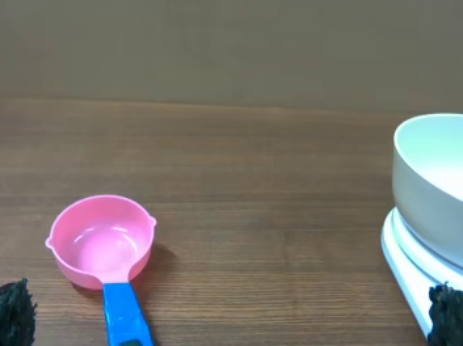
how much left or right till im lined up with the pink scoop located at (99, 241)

left: 11 cm

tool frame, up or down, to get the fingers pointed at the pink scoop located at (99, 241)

down

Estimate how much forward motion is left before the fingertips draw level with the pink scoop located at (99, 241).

approximately 21 cm

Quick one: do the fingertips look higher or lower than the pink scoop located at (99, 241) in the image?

lower

